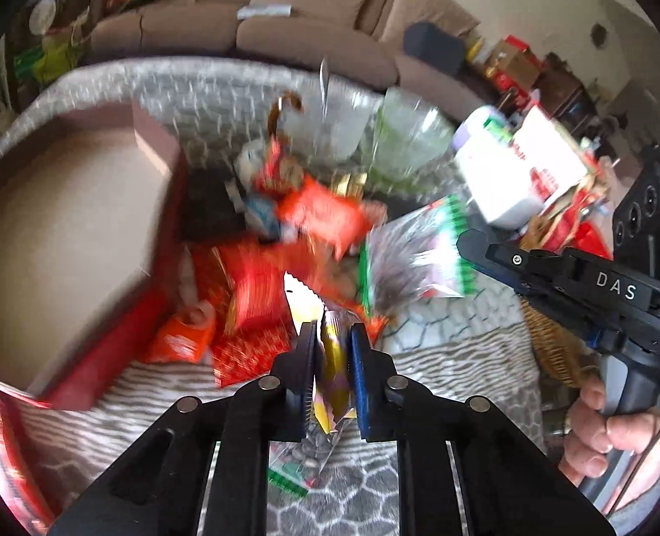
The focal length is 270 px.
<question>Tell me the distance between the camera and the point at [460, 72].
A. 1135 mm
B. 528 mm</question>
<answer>A</answer>
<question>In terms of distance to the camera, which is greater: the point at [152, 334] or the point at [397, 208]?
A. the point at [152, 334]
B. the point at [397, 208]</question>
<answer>B</answer>
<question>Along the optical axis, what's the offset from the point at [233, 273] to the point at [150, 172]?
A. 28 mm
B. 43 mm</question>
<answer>A</answer>
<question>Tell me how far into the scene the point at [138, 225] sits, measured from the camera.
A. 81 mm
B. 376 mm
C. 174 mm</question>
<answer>C</answer>
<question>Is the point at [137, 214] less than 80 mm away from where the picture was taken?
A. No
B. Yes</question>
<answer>A</answer>
